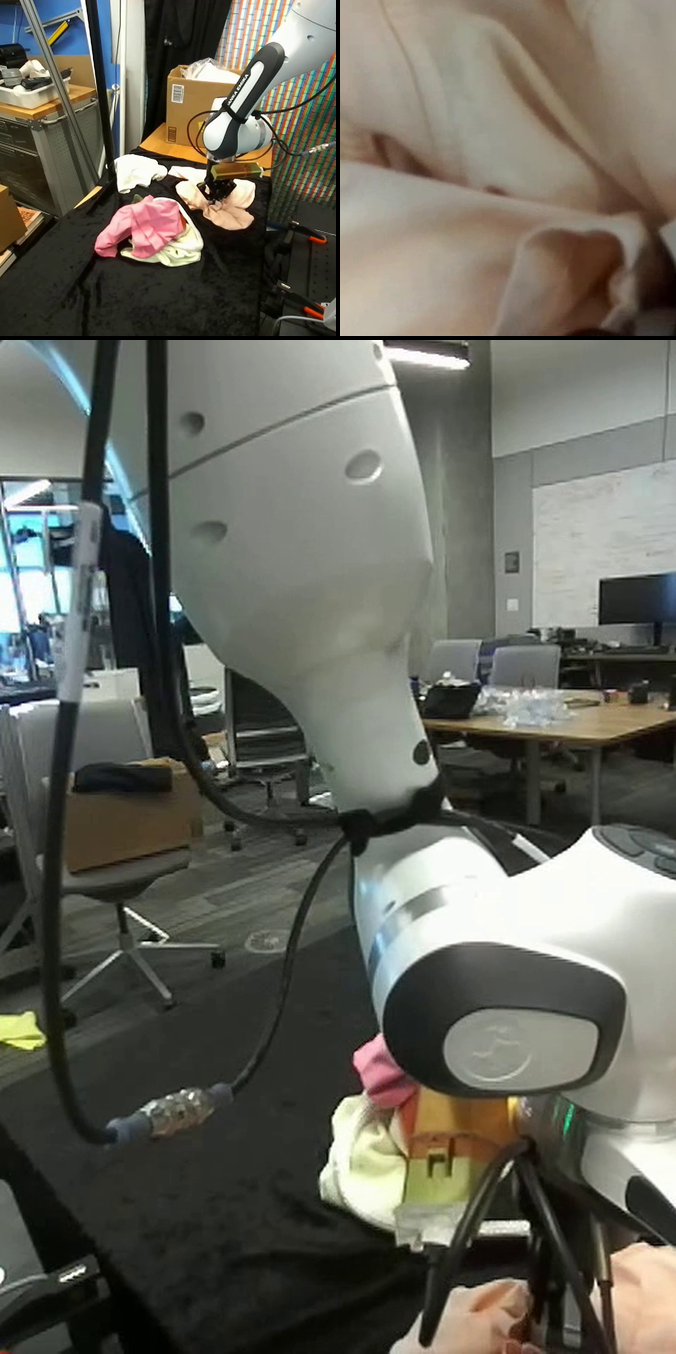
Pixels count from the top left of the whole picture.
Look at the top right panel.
[INFO] the peach cloth at (426, 87) range from camera: 15.3 centimeters
[INFO] Distance (the peach cloth at (426, 87), point (586, 116)): 3.4 centimeters
[INFO] point (457, 210) range from camera: 14.7 centimeters
[INFO] point (455, 289) depth value: 14.7 centimeters
[INFO] Euclidean point (383, 196)–point (428, 159): 1.3 centimeters
[INFO] Euclidean point (653, 304)–point (457, 210): 4.4 centimeters
[INFO] point (565, 148) ↔ point (455, 289) distance: 3.7 centimeters
